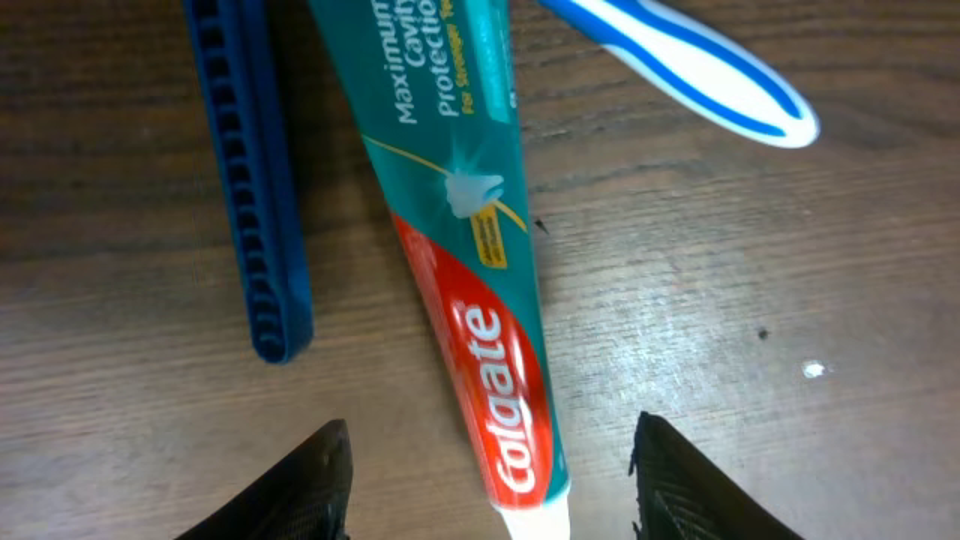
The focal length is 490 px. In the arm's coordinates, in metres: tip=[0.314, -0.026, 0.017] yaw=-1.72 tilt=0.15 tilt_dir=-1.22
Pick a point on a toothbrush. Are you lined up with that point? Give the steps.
Toothbrush: pixel (698, 66)
Spot straight below the gripper: (470, 420)
Offset right in the picture ≈ 0.046 m
Offset up in the picture ≈ 0.070 m
Picture right, in the arm's axes = (cos(yaw), sin(yaw)) = (cos(-1.72), sin(-1.72)) = (-0.149, -0.989)
Picture up, in the arm's axes = (-sin(yaw), cos(yaw)) = (0.989, -0.149)
Move = offset right × picture right + offset up × picture up = 0.046 × (-0.149, -0.989) + 0.070 × (0.989, -0.149) = (0.062, -0.056) m
Target = tip + move = (0.314, -0.026) + (0.062, -0.056) = (0.376, -0.082) m
Distance to move = √(0.062² + (-0.056)²) = 0.084 m
Lined up (within 0.02 m)? 0.084 ≥ 0.02, so no
